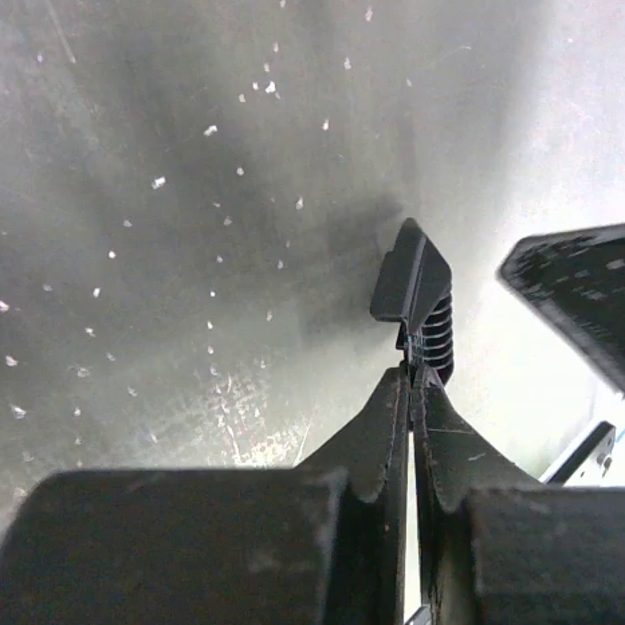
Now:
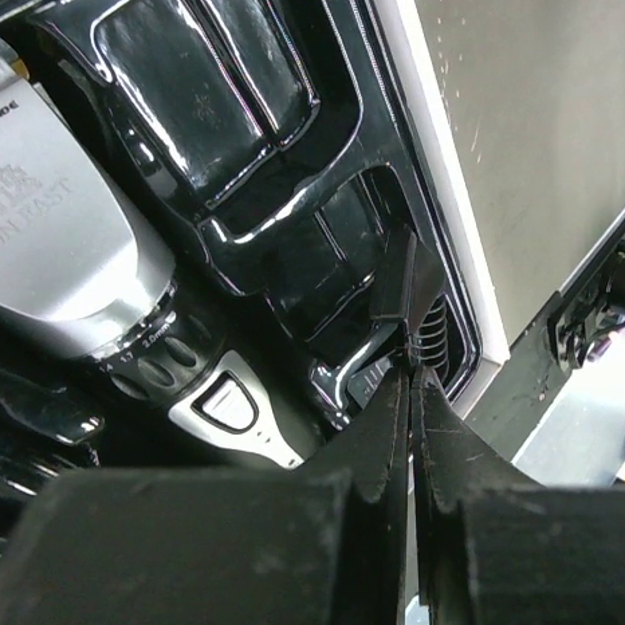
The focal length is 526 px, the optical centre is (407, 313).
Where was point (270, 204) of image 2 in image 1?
moved
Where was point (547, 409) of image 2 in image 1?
out of view
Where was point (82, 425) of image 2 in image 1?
out of view
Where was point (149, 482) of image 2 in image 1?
on the gripper
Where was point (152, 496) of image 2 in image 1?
on the gripper
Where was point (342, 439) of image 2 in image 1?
on the gripper
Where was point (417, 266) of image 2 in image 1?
moved
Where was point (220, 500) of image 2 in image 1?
on the gripper
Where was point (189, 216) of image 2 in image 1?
out of view
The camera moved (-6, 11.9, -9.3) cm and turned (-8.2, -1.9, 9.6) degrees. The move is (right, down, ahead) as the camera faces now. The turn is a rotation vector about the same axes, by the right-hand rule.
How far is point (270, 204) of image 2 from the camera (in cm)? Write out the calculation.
In image 1: it moved, so can't triangulate
Estimated depth ≈ 13.6 cm
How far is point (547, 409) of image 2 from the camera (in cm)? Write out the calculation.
In image 1: out of view, so can't triangulate
Estimated depth ≈ 48.8 cm
